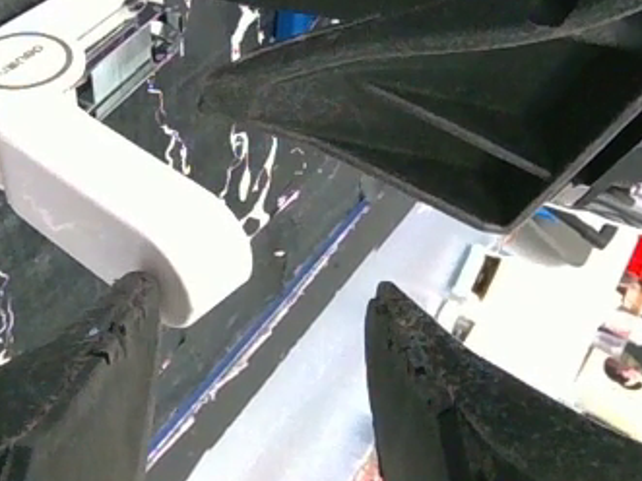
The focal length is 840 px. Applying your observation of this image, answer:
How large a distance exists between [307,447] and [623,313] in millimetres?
2385

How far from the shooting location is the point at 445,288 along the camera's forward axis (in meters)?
0.837

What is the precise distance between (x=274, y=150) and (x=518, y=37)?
18.7 cm

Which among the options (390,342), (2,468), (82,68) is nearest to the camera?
(2,468)

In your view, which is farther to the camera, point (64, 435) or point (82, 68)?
point (82, 68)

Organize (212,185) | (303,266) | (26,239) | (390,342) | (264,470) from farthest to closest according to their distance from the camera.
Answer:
(264,470) > (303,266) > (212,185) > (26,239) > (390,342)

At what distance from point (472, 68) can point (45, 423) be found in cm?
12.4

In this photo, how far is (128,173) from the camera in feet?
0.485

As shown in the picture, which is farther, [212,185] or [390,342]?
[212,185]

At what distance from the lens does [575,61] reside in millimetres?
171

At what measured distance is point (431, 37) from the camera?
16.4 cm

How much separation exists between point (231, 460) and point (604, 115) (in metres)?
0.343

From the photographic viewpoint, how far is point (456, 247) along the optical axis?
2.587ft

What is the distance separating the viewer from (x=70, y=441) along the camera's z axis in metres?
0.084

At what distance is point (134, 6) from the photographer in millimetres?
199

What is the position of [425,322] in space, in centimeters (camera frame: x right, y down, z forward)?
(1.4, 1.1, 11.5)

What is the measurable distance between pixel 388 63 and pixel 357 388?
53.3 cm

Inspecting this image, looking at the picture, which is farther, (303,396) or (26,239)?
(303,396)

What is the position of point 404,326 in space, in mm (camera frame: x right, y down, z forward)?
(11, 11, 114)

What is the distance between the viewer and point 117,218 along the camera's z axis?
0.144m

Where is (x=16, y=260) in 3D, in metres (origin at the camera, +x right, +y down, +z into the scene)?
(-0.081, 0.005, 0.219)

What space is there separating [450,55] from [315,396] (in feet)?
1.386

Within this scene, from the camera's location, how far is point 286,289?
42.3 centimetres
